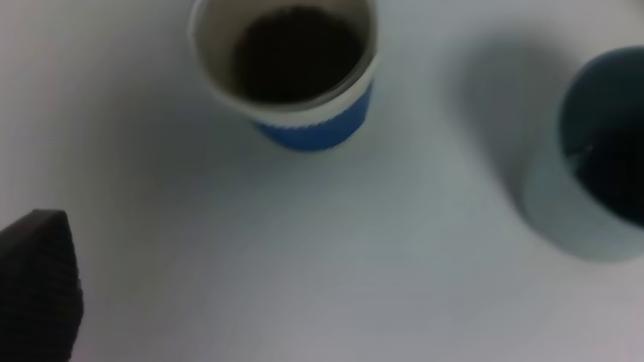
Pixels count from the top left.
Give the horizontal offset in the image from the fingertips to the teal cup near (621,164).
Maybe 12.2 centimetres to the right.

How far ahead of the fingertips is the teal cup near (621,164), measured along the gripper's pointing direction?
The teal cup near (621,164) is 19.6 centimetres ahead.

